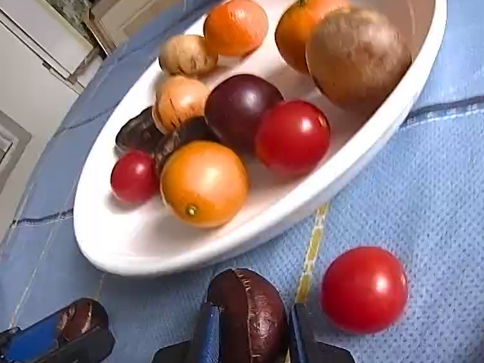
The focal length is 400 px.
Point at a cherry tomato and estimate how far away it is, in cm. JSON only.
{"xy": [365, 292], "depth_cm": 10.9}
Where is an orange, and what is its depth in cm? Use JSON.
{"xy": [236, 27], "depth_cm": 24.8}
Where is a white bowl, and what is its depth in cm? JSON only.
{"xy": [121, 239], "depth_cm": 21.6}
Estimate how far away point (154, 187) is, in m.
0.233
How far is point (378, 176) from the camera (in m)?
0.154
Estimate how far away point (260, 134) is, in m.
0.158
